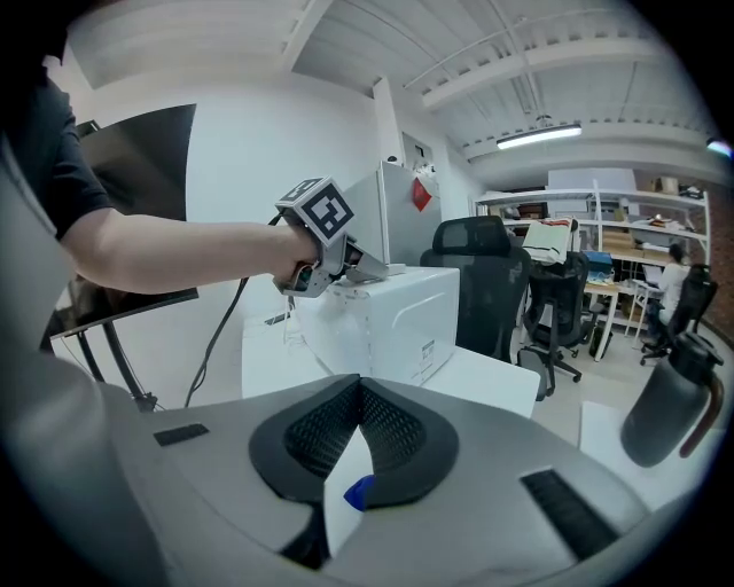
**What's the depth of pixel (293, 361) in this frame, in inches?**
About 20.1 inches

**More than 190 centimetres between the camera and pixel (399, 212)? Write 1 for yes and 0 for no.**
0

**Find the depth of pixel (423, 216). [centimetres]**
About 92.7 centimetres

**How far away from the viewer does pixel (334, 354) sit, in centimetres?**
About 35.3 centimetres

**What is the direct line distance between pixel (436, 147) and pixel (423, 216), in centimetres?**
About 136.1 centimetres

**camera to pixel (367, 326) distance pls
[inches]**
About 10.0 inches

